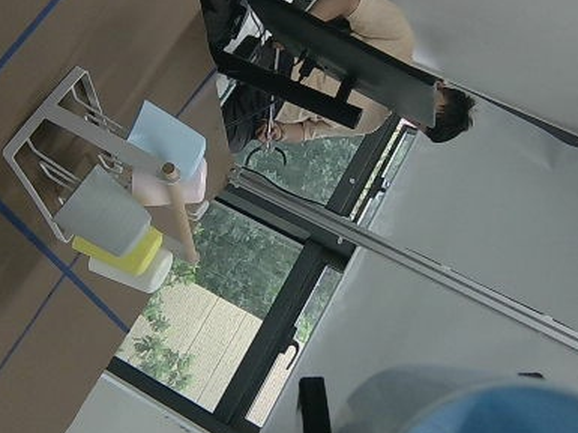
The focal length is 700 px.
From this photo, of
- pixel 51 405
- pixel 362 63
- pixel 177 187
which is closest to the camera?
pixel 177 187

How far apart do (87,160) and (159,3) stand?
22.1 cm

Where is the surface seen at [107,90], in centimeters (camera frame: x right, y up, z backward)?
(-22.6, 15.6, -85.8)

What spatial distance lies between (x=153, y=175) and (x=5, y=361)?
412 mm

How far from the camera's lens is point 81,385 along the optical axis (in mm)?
1262

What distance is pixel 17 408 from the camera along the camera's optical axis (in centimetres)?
105.6

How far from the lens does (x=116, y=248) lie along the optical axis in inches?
28.65

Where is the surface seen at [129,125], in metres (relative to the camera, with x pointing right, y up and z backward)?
(-0.221, 0.126, -0.960)

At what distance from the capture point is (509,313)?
134.9 centimetres

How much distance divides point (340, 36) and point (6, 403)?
70.7 cm

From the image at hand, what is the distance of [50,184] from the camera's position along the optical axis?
83.8cm

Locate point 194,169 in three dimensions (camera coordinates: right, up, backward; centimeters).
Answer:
(-10.6, 5.3, -77.8)

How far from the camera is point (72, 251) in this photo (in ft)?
3.215

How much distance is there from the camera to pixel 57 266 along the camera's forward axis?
961 mm

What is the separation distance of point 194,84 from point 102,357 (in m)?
0.537

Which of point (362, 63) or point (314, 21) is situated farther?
point (362, 63)

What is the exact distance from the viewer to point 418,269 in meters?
1.394

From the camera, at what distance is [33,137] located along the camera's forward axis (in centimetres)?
75.6

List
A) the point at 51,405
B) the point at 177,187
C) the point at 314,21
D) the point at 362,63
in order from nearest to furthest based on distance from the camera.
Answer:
1. the point at 177,187
2. the point at 314,21
3. the point at 362,63
4. the point at 51,405

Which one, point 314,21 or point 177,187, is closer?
point 177,187

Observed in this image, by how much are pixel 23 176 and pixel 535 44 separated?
7.432 feet

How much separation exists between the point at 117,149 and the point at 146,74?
0.235 metres
